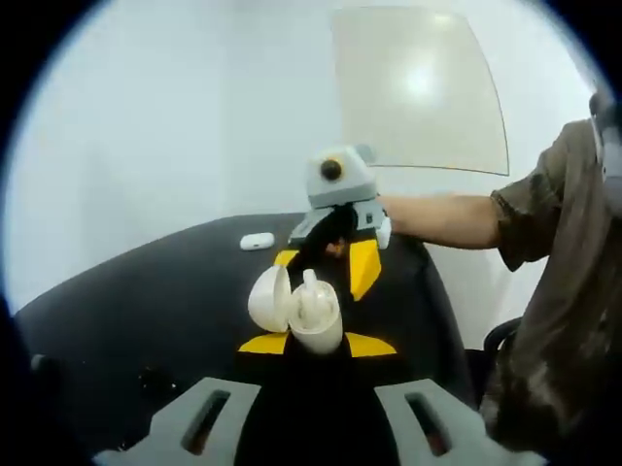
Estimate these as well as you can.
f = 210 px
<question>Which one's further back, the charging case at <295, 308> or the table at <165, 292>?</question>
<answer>The table.</answer>
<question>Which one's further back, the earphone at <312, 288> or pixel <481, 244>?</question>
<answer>Pixel <481, 244>.</answer>
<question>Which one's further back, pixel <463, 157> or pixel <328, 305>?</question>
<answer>Pixel <463, 157>.</answer>
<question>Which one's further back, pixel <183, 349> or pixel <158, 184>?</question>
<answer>Pixel <158, 184>.</answer>
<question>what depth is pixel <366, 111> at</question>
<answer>55.7 cm.</answer>
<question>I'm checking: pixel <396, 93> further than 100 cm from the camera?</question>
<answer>No.</answer>
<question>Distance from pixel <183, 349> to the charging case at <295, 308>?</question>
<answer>9.8 cm.</answer>
